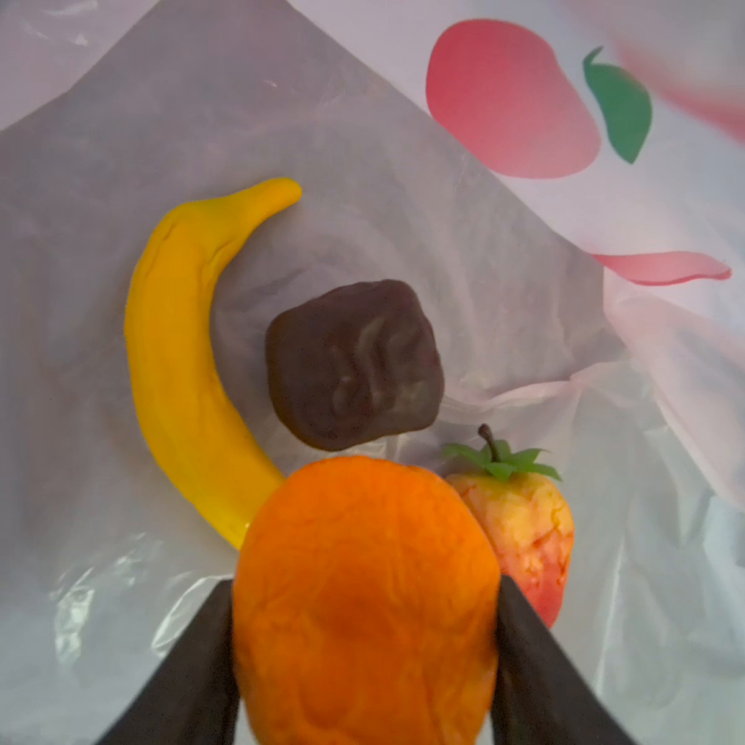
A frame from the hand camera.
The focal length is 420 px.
Scanning the photo from right to left, which object comes up first: the dark brown fruit @ column 349, row 347 or the banana?
A: the dark brown fruit B: the banana
Answer:
A
To centre the banana, which direction would be counterproductive to pan, left or right?
A: left B: right
Answer:
B
If this photo were rotated 90 degrees clockwise, would the strawberry @ column 511, row 495 be below or above the dark brown fruit @ column 349, row 347?
A: above B: below
Answer:
B
